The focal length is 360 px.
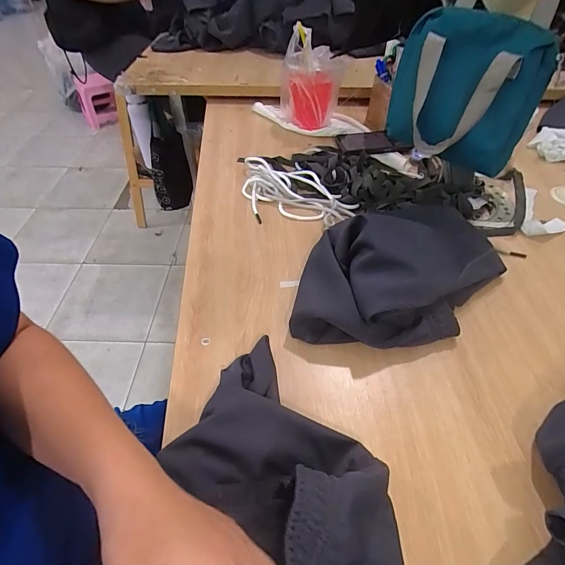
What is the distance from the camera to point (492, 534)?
0.330 meters

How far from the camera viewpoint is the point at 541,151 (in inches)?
30.13

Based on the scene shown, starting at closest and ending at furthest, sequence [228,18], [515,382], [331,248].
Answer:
[515,382], [331,248], [228,18]

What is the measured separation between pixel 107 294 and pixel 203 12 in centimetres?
110.0

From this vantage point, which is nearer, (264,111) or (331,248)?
(331,248)

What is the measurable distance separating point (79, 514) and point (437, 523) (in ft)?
1.032

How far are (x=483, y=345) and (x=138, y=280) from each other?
1422mm

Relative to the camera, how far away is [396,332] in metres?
0.445

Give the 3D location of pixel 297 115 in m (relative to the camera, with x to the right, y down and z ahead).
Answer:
(0.034, -0.390, 0.843)

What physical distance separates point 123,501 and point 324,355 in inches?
11.42

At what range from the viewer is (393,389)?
426 mm

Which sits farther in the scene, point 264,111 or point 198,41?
point 198,41

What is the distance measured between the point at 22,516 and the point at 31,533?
0.014m

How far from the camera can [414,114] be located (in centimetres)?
52.5

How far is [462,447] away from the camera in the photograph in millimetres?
380

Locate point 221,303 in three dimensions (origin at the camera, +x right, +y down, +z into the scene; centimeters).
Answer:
(-8.6, 3.0, 51.1)

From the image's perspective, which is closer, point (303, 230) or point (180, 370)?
point (180, 370)

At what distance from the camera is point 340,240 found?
49.6 centimetres

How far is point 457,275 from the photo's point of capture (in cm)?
47.9

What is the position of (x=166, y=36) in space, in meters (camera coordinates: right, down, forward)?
(-0.366, -0.774, 1.137)

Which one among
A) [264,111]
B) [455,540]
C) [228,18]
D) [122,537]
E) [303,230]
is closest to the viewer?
[122,537]

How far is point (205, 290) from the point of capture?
0.530 metres

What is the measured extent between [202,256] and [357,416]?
13.04 inches
